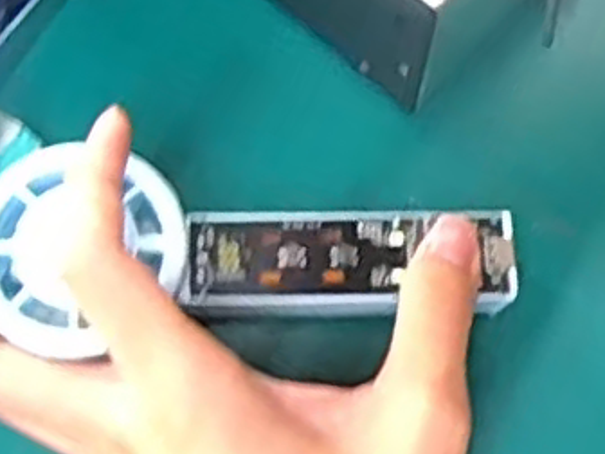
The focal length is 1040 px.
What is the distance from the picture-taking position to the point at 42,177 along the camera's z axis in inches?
11.15

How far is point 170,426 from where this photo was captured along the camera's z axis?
0.255m

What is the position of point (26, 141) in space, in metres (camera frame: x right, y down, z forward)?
(-0.088, -0.027, 0.330)

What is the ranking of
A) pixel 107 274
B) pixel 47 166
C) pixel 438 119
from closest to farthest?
pixel 107 274, pixel 47 166, pixel 438 119

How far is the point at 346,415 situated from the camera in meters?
0.268

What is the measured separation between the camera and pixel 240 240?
11.77 inches

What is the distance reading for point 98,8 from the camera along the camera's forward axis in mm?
370

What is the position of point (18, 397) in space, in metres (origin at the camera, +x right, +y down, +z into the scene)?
(-0.074, 0.044, 0.272)

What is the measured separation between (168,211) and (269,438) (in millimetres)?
68

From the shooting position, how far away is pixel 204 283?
0.968ft

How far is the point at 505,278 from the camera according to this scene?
0.300 metres

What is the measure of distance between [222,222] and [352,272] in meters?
0.040

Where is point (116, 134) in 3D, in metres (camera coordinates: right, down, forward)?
(-0.048, -0.024, 0.265)

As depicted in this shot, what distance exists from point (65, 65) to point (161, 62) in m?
0.034

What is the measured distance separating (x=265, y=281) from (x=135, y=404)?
0.054m

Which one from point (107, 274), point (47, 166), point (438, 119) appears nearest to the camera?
point (107, 274)

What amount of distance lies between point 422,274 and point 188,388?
7.2 cm

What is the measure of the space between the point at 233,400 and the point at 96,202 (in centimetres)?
5.9

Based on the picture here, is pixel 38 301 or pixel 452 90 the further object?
pixel 452 90

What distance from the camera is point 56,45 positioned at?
0.365 meters

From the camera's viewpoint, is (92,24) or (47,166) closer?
(47,166)

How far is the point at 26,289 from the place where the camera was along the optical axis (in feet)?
0.900

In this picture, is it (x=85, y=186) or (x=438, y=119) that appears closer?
(x=85, y=186)
